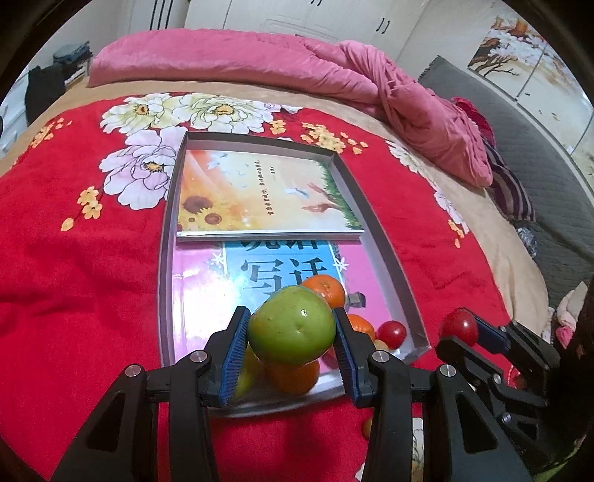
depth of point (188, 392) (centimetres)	6
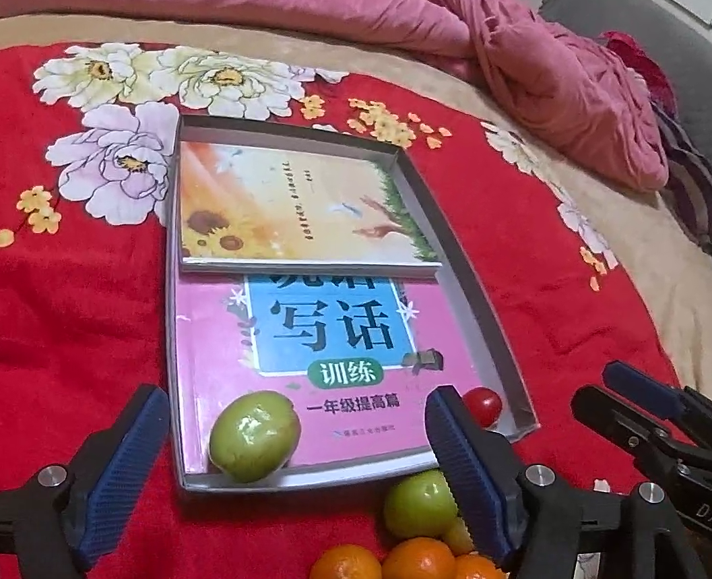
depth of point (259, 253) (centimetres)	28
